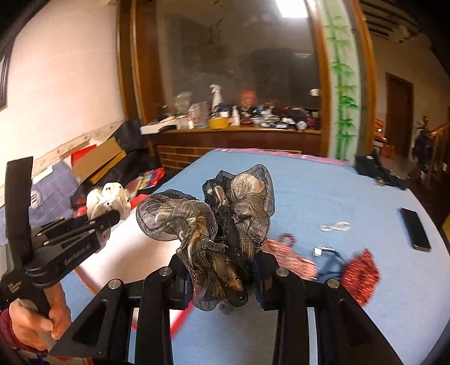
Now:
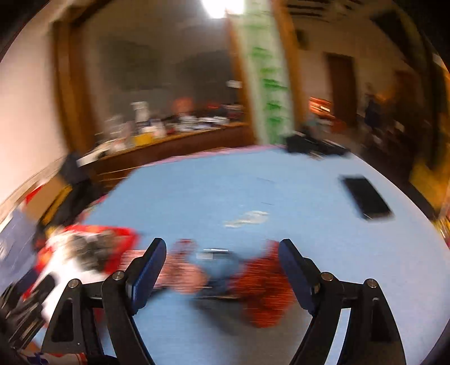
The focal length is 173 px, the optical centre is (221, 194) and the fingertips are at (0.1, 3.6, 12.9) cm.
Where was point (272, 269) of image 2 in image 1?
[368, 270]
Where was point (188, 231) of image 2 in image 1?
[284, 226]
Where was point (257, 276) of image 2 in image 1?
[357, 274]
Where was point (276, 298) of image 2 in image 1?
[367, 291]
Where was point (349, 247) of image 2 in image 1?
[402, 267]
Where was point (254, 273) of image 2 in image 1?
[356, 270]
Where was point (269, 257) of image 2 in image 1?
[365, 260]
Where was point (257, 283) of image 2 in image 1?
[357, 279]
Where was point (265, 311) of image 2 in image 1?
[360, 300]
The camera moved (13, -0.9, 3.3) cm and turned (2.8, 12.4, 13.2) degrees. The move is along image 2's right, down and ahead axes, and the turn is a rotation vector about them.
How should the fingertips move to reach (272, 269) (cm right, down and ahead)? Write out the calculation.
Match in image 1: (368, 270)
Lens distortion: too large to triangulate
Depth ≈ 17.0 cm
Right of the camera ≈ 5.6 cm
Down from the camera ≈ 8.3 cm
Offset = (right, down, depth) - fingertips = (5.6, 8.3, 17.0) - (0.1, 3.6, 12.9) = (5.5, 4.7, 4.1) cm
Between the fingers? no
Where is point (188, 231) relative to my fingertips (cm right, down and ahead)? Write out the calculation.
Match in image 1: (284, 226)
Lens distortion: too large to triangulate
Depth ≈ 30.8 cm
Right of the camera ≈ -6.0 cm
Down from the camera ≈ 6.8 cm
Offset = (right, down, depth) - fingertips = (-6.0, 6.8, 30.8) - (0.1, 3.6, 12.9) = (-6.1, 3.2, 17.9) cm
Between the fingers? no
